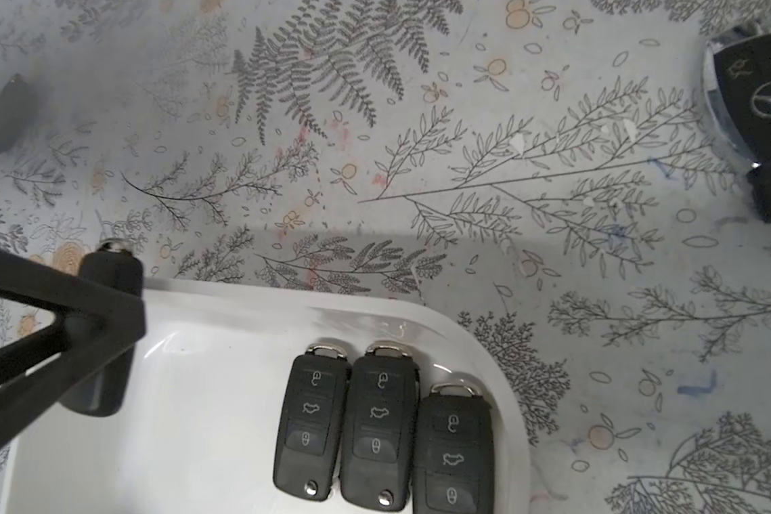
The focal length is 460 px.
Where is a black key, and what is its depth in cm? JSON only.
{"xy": [319, 374], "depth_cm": 22.1}
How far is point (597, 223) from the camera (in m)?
0.199
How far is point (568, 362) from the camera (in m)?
0.195
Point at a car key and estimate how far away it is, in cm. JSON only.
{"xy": [378, 414], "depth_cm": 20.6}
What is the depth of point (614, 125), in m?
0.202
